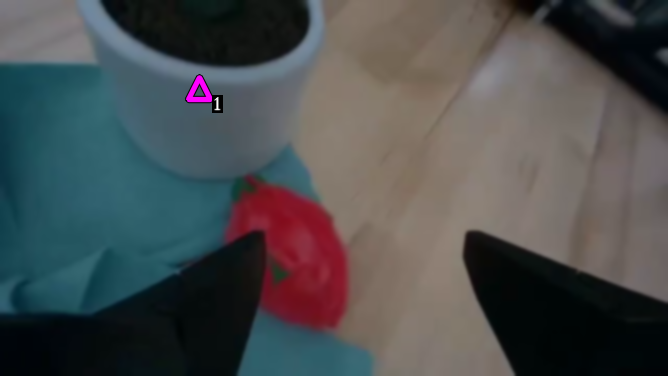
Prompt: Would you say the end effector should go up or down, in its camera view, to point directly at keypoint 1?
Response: Up.

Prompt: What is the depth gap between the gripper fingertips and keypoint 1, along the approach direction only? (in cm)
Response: 2.8 cm.

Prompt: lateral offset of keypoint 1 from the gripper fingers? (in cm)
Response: 5.9 cm to the left.

